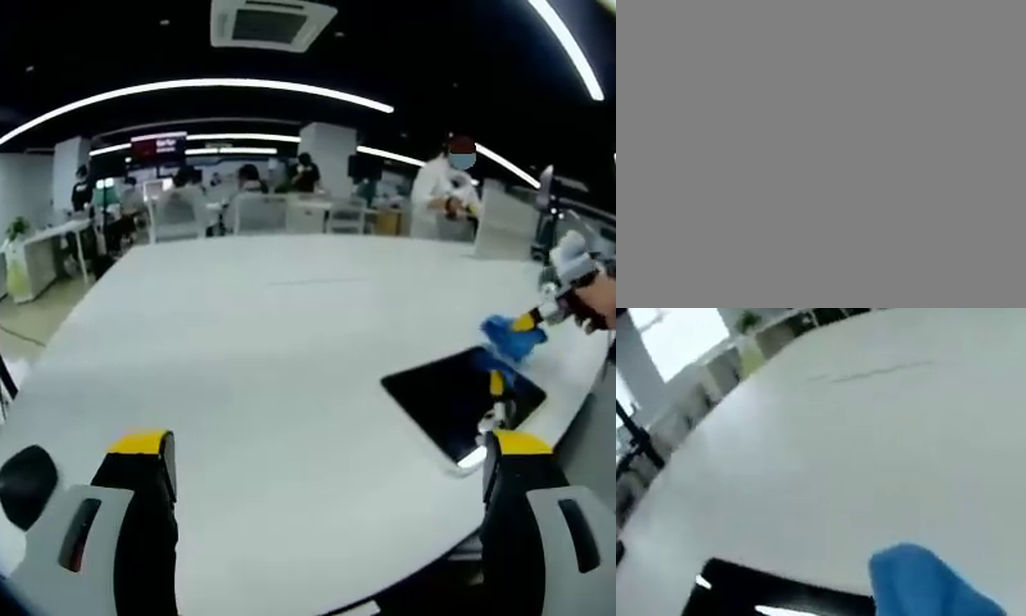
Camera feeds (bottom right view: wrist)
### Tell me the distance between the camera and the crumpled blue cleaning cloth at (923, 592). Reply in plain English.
Depth: 3.8 in.

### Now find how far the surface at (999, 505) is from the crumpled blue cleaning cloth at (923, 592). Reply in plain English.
Roughly 5.1 in in a straight line.

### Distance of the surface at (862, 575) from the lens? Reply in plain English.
It's roughly 7.8 in from the lens.

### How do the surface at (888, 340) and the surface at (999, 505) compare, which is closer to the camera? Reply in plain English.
The surface at (999, 505), it seems.

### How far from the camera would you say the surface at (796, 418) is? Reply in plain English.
I'd estimate 18.9 in.

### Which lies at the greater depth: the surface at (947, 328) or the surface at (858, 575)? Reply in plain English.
The surface at (947, 328) is the farther one.

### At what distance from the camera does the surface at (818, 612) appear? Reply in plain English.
About 7.4 in.

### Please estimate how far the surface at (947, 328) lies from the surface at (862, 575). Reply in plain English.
I get 21.8 in.

